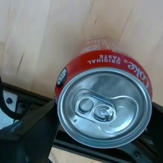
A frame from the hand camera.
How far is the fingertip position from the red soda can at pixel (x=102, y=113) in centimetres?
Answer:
Measured at the fingertips, my distance to the red soda can at pixel (x=102, y=113) is 2.3 centimeters.
